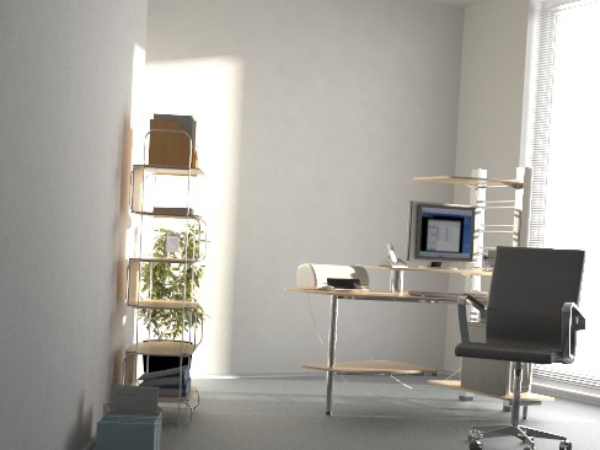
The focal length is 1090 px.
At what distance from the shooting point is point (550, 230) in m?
8.18

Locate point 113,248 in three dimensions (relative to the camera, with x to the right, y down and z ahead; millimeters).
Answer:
(-968, 128, 5718)

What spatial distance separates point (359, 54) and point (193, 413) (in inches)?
137

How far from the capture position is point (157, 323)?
710cm

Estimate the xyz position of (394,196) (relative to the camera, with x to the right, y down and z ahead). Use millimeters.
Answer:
(748, -226, 8668)

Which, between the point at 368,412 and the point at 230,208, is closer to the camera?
the point at 368,412

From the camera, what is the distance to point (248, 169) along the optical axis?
8.05m

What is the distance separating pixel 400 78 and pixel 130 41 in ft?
10.2

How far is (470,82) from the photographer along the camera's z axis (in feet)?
29.0

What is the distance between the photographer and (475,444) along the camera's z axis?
5.38 meters

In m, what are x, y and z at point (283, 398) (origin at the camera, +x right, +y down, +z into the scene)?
(-0.11, 1.12, 6.99)

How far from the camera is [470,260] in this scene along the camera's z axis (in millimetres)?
6989

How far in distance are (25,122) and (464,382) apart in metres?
4.11

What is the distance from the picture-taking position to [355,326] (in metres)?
8.51

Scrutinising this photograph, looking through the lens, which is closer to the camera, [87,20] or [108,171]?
[87,20]

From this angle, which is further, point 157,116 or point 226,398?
point 226,398

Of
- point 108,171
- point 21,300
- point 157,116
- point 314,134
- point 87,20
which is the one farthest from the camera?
point 314,134

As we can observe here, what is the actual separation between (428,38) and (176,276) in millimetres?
2846

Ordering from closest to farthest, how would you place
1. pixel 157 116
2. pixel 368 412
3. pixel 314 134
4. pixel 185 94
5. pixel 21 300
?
pixel 21 300 < pixel 157 116 < pixel 368 412 < pixel 185 94 < pixel 314 134

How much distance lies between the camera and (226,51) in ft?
26.1

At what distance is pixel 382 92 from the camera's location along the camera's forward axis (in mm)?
8609

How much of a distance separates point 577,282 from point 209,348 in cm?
314

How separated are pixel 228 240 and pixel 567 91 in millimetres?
2688
